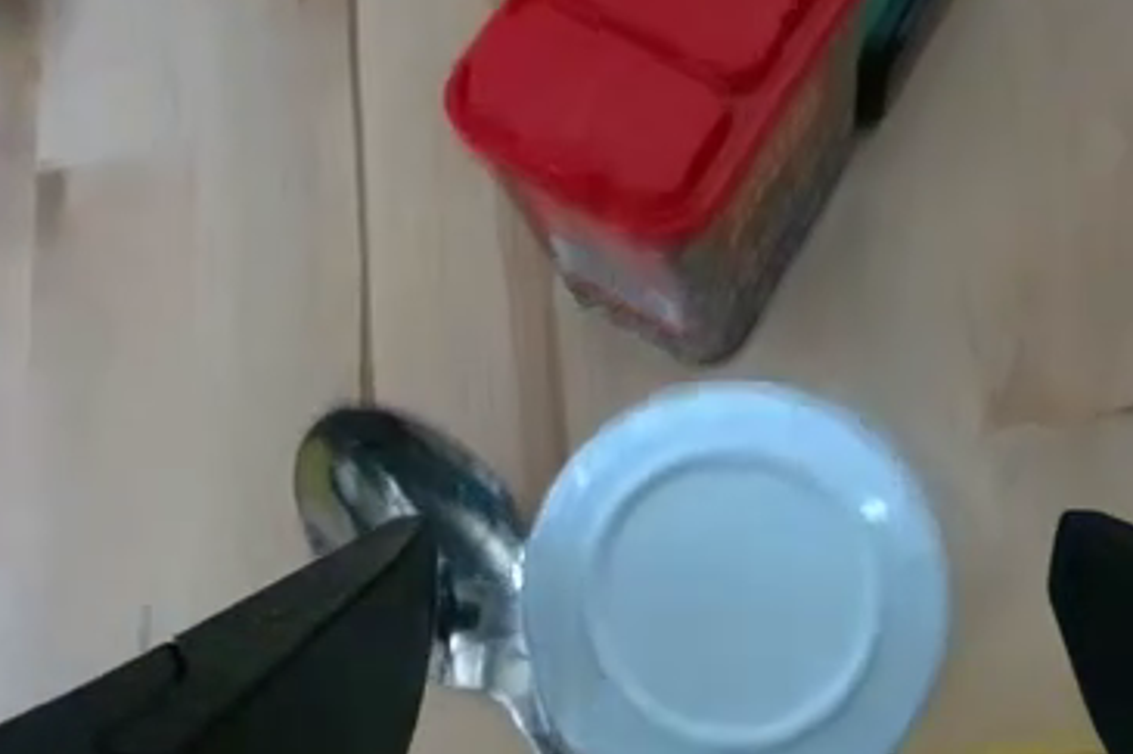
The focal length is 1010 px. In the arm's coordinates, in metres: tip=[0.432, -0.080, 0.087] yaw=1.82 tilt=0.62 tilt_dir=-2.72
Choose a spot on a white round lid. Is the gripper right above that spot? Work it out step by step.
White round lid: pixel (734, 597)
Where the gripper would land: (750, 554)
Offset right in the picture ≈ -0.001 m
Offset up in the picture ≈ -0.005 m
Picture right, in the arm's axes = (cos(yaw), sin(yaw)) = (cos(1.82), sin(1.82)) = (-0.247, 0.969)
Picture up, in the arm's axes = (-sin(yaw), cos(yaw)) = (-0.969, -0.247)
Move = offset right * picture right + offset up * picture up = -0.001 * (-0.247, 0.969) + (-0.005) * (-0.969, -0.247) = (0.005, 0.000) m
New position = tip + move = (0.432, -0.080) + (0.005, 0.000) = (0.437, -0.080) m
Distance to move = sqrt(0.005^2 + 0.000^2) = 0.005 m
Lined up (within 0.02 m)? 0.005 < 0.02, so yes
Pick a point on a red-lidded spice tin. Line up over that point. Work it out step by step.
Red-lidded spice tin: pixel (684, 76)
Where the gripper would land: (750, 554)
Offset right in the picture ≈ -0.008 m
Offset up in the picture ≈ 0.070 m
Picture right, in the arm's axes = (cos(yaw), sin(yaw)) = (cos(1.82), sin(1.82)) = (-0.247, 0.969)
Picture up, in the arm's axes = (-sin(yaw), cos(yaw)) = (-0.969, -0.247)
Move = offset right * picture right + offset up * picture up = -0.008 * (-0.247, 0.969) + 0.070 * (-0.969, -0.247) = (-0.066, -0.025) m
New position = tip + move = (0.432, -0.080) + (-0.066, -0.025) = (0.366, -0.105) m
Distance to move = sqrt((-0.066)^2 + (-0.025)^2) = 0.071 m
Already lined up (within 0.02 m)? 0.071 >= 0.02, so no
